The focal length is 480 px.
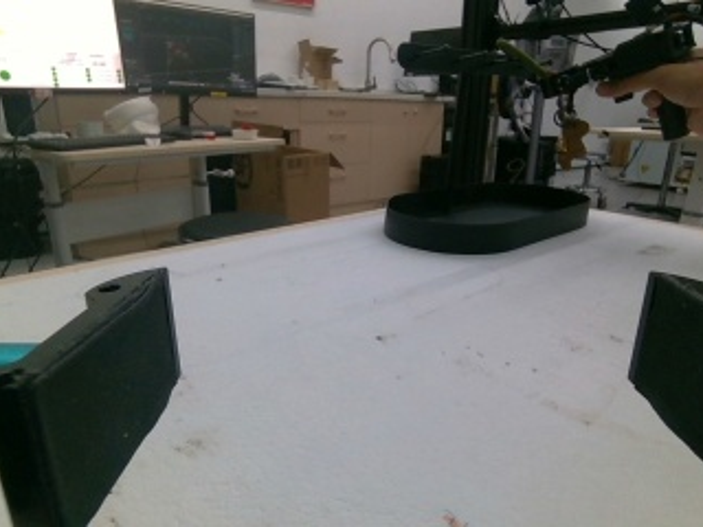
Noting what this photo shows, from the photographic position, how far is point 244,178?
248.5 centimetres

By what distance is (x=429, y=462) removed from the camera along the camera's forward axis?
0.185 m

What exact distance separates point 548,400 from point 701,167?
201.9 cm

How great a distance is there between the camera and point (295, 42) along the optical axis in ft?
9.593

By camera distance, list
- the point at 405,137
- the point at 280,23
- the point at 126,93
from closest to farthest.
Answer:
the point at 126,93 → the point at 280,23 → the point at 405,137

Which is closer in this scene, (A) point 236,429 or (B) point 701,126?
(A) point 236,429

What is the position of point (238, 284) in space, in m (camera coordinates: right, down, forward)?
(-0.089, 0.016, 0.374)

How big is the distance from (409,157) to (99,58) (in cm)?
220.2

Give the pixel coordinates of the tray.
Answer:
(488, 220)

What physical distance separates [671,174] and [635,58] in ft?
12.206

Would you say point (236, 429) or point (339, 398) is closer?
point (236, 429)

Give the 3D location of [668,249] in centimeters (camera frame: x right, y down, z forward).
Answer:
(34.1, -1.5, 50.5)

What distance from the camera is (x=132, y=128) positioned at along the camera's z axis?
1665 mm

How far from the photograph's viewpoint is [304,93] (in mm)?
2673

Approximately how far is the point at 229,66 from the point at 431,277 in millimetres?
1762

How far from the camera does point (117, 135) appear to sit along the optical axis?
5.080 feet

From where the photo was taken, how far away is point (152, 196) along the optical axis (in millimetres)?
1977

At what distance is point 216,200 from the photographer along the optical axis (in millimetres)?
2464
